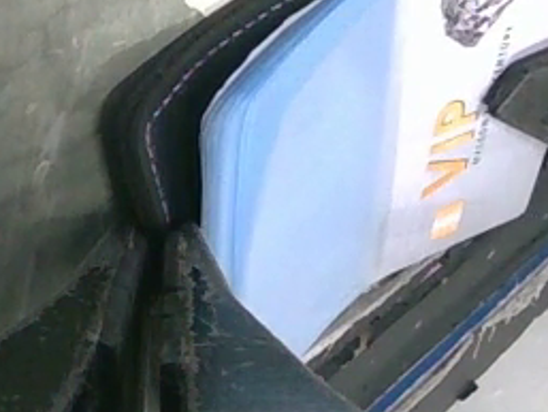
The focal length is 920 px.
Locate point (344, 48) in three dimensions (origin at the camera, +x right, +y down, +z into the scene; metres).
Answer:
(0.012, -0.027, 0.156)

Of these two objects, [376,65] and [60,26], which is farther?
[376,65]

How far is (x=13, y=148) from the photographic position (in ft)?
0.39

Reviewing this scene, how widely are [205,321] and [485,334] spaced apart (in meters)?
0.27

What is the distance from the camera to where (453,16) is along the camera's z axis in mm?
174

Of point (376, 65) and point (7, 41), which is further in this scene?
point (376, 65)

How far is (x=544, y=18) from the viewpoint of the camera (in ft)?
0.63

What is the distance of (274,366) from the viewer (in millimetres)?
89

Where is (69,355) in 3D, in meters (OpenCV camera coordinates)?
(-0.020, 0.014, 0.089)

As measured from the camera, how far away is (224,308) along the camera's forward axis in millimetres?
105

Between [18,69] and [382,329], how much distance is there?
0.18m

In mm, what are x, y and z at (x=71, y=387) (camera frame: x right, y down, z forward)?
(-18, 16, 81)

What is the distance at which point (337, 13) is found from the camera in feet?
0.49

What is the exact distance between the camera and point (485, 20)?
0.18 metres

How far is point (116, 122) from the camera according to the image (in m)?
0.13

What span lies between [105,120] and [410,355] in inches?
7.82

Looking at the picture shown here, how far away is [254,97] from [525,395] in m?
0.41

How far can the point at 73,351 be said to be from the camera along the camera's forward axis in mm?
91

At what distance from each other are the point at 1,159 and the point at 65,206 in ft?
0.06
